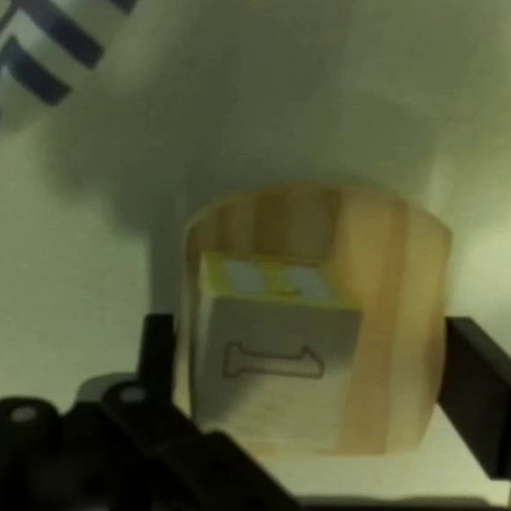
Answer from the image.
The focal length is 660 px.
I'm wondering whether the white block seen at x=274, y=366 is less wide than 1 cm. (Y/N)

N

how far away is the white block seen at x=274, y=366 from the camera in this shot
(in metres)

Around 0.131 m

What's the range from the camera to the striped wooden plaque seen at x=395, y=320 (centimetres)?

Around 15.7 cm

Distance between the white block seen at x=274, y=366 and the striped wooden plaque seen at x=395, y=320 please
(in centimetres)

Around 4.2 cm

